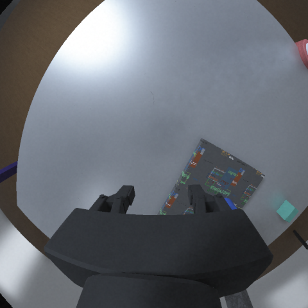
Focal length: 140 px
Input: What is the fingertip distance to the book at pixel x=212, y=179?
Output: 13 cm.
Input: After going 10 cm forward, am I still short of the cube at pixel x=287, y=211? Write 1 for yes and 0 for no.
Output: 0
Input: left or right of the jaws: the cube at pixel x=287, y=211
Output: Right.
